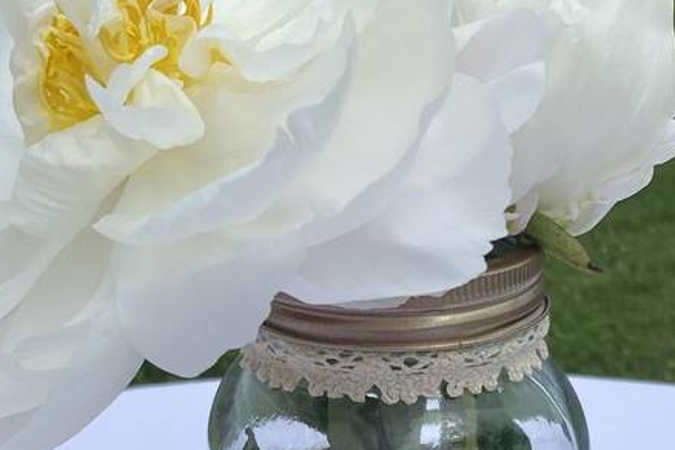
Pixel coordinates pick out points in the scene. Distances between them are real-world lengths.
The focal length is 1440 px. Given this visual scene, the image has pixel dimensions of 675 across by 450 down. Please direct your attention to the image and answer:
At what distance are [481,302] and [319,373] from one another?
8 centimetres

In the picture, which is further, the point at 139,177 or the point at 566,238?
the point at 566,238

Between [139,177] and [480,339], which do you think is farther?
[480,339]

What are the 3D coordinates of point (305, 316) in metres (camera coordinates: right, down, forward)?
(-0.01, 0.04, 0.69)

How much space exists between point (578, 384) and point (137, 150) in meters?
0.90

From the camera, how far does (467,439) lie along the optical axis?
0.71 m

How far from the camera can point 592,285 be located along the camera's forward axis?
14.0 feet

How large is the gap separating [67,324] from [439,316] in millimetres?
189

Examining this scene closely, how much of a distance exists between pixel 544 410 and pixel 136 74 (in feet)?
0.99

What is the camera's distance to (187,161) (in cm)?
58

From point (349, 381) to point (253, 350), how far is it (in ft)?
0.22

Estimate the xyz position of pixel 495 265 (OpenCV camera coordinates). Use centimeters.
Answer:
(7, 2, 68)

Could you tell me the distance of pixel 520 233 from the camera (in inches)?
27.6

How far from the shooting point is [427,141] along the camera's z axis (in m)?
0.57

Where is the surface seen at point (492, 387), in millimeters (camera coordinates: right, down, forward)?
(76, 80, 710)

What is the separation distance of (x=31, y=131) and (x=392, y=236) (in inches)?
6.1

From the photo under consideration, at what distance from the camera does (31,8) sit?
585 mm

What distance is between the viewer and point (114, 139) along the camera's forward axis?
56 centimetres

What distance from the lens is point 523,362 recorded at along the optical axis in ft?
2.36

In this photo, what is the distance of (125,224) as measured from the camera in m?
0.55
